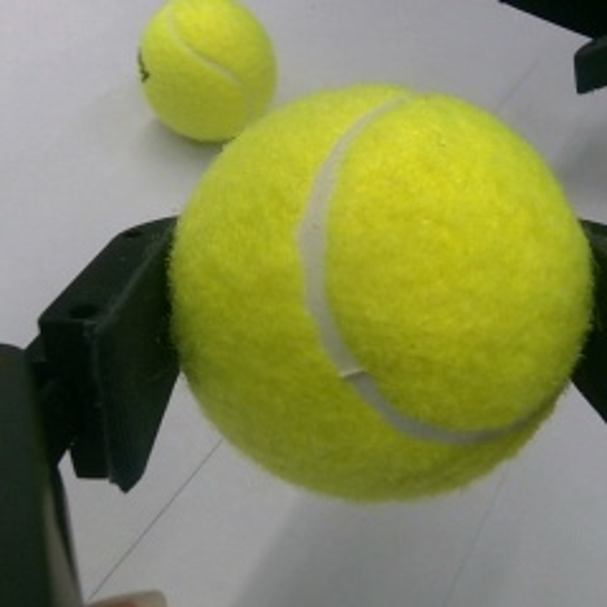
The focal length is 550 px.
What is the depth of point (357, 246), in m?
0.066
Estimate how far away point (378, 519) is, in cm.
18.9
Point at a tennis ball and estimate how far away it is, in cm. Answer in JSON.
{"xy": [208, 72], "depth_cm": 24.1}
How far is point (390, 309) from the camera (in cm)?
6.6
